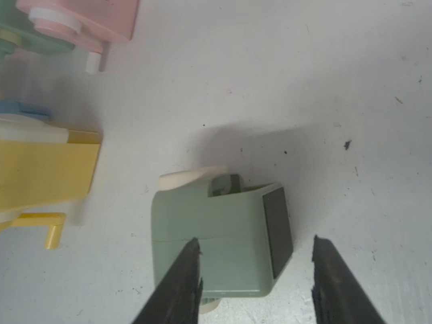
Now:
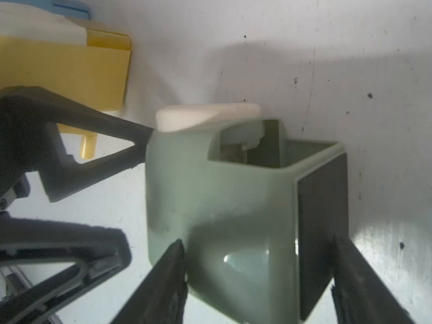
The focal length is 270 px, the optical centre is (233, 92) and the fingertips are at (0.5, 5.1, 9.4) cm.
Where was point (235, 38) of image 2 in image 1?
[196, 127]
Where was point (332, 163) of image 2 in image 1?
[277, 191]
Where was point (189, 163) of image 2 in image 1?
[193, 203]
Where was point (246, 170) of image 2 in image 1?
[234, 195]
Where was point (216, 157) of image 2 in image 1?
[211, 195]
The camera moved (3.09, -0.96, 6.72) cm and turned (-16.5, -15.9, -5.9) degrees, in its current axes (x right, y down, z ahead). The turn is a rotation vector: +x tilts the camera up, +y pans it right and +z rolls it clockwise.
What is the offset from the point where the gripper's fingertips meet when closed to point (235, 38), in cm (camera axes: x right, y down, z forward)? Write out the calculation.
Same point in image 1: (196, 127)
Lens distortion: small
Corrected for the turn = (196, 127) rotated by (16.5, 15.9, 5.9) degrees = (272, 48)
Shift in x = 272 - 235 = 37 px
Pixels from centre = 272 - 233 = 39 px
Depth = (focal length * move right - pixels from centre * move ahead) / shift = (270 * 3.09 - 39 * 6.72) / 37 = (834.3 - 262.08) / 37 = 572.22 / 37 = 15.5 cm
Right of the camera: about 0.1 cm
Down from the camera: about -2.9 cm
Offset = (right, down, depth) - fingertips = (0.1, -2.9, 15.5) - (0.5, 5.1, 9.4) = (-0.4, -8.0, 6.1) cm
Would the fingertips close on that exact spot? no
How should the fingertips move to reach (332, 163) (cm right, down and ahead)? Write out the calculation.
Same point in image 1: (277, 191)
Lens distortion: small, but non-square pixels can throw off triangulation
Depth by eye: about 9.7 cm
Right of the camera: about 3.5 cm
Down from the camera: about 2.4 cm
Offset = (right, down, depth) - fingertips = (3.5, 2.4, 9.7) - (0.5, 5.1, 9.4) = (3.0, -2.7, 0.3) cm
Would the fingertips close on that exact spot? no
